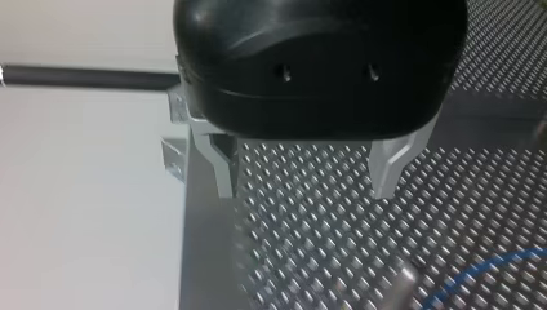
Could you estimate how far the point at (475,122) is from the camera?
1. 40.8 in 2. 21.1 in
2
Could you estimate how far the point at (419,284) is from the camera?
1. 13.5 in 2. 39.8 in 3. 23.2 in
1
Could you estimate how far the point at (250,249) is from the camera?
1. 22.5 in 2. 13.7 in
2
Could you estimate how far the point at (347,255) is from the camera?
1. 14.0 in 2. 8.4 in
1
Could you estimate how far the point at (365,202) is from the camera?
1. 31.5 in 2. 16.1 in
2
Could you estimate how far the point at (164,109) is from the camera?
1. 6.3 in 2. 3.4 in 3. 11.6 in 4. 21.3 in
4
